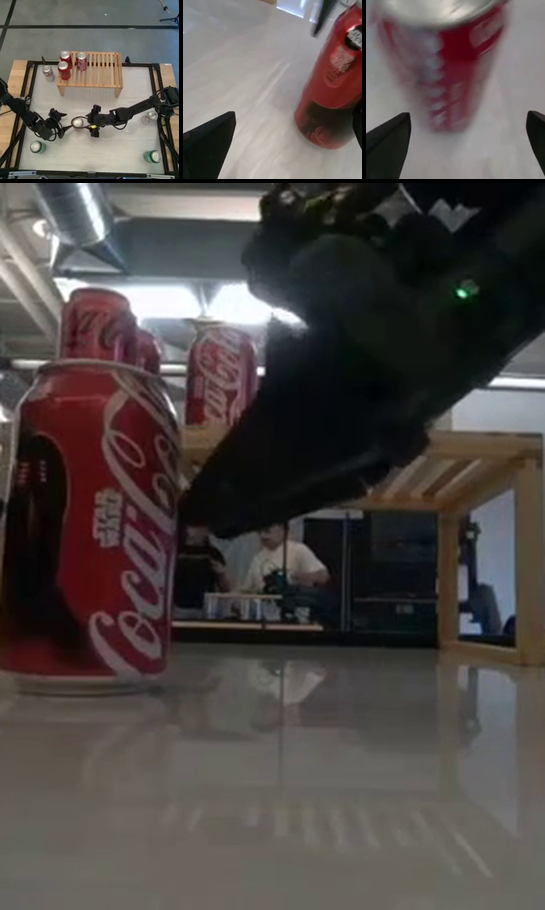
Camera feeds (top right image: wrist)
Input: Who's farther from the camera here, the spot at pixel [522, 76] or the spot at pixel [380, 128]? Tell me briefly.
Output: The spot at pixel [522, 76] sits farther back.
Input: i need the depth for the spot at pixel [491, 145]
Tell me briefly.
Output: The spot at pixel [491, 145] sits about 6.6 inches away.
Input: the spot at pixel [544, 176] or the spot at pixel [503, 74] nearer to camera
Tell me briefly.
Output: The spot at pixel [544, 176] is closer to the camera.
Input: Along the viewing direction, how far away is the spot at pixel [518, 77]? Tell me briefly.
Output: 8.0 inches or so.
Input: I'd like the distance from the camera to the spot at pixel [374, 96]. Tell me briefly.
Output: Looks like 7.3 inches.
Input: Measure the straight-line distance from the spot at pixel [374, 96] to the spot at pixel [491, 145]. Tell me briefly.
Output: Roughly 4.6 inches.
